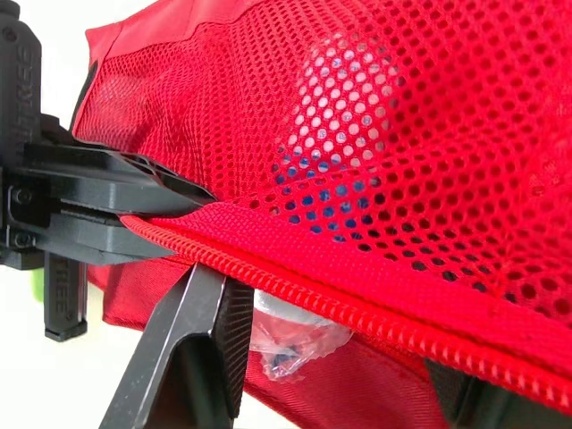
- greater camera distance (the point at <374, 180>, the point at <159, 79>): the point at <159, 79>
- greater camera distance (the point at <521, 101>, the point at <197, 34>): the point at <197, 34>
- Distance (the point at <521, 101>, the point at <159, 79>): 0.18 m
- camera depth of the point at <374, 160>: 0.10 m
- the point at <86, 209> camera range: 0.10 m
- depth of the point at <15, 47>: 0.10 m
